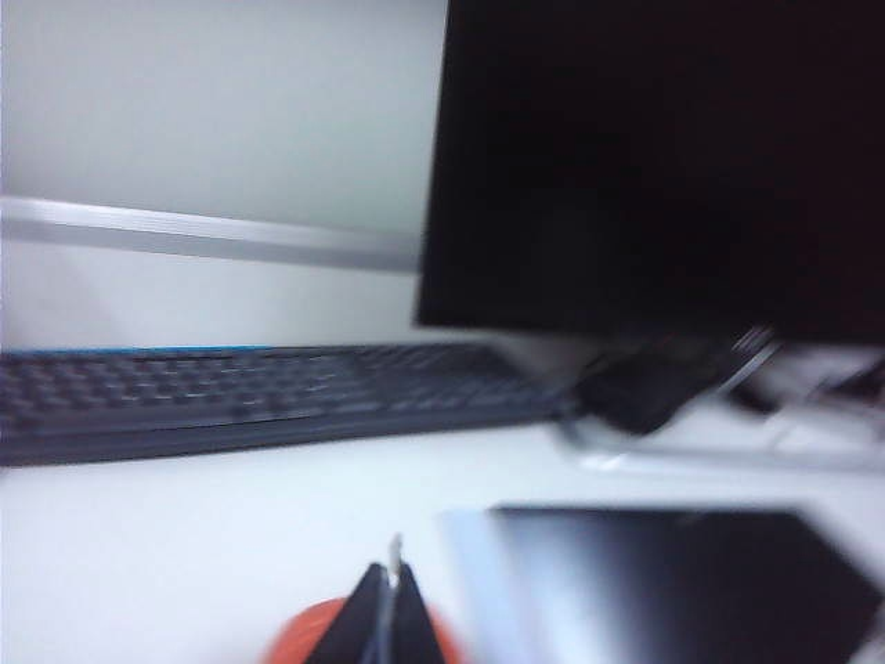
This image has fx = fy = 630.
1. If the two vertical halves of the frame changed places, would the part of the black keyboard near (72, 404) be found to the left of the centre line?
No
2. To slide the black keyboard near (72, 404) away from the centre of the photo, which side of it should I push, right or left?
Right
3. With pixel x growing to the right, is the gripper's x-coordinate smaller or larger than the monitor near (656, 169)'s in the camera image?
Smaller
